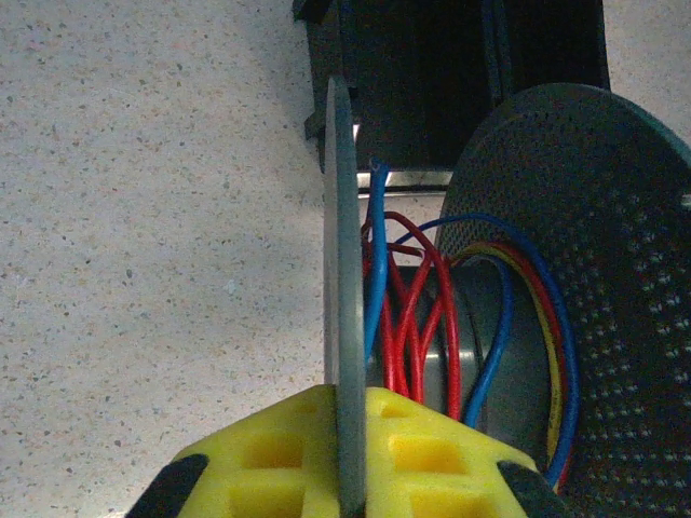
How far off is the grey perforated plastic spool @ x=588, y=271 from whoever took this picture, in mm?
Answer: Approx. 105 mm
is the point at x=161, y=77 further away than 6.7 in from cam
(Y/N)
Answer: Y
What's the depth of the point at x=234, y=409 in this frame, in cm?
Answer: Approx. 29 cm
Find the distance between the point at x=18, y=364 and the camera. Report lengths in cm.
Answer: Approx. 24 cm
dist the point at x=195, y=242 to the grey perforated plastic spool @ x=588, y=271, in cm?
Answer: Approx. 24 cm
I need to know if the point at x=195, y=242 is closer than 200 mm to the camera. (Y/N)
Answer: N
